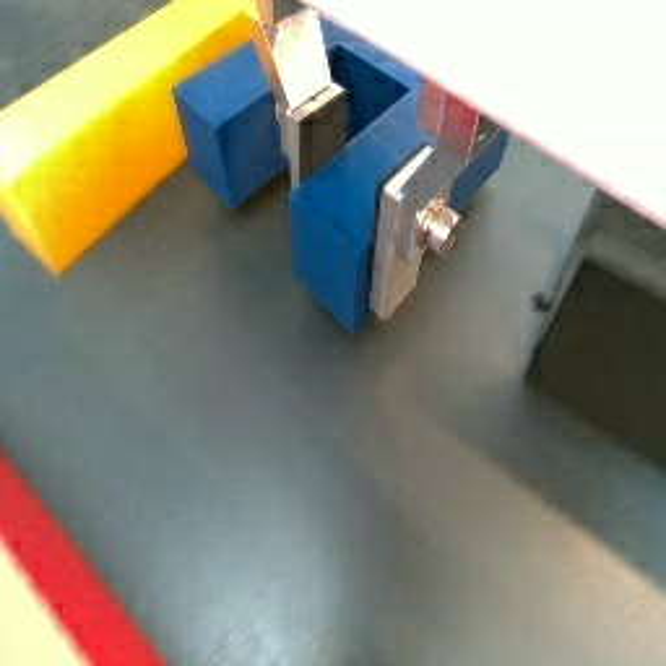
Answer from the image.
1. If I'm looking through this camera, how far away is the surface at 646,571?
Its depth is about 4.6 inches.
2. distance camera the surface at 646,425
Maybe 4.9 inches.
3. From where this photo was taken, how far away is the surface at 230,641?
Depth: 4.4 inches.
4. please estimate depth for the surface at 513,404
5.6 inches or so.
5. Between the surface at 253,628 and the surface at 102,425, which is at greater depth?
The farther one is the surface at 102,425.
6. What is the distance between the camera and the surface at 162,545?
Roughly 4.9 inches from the viewpoint.
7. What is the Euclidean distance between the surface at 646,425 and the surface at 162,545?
Best guess: 5.9 inches.
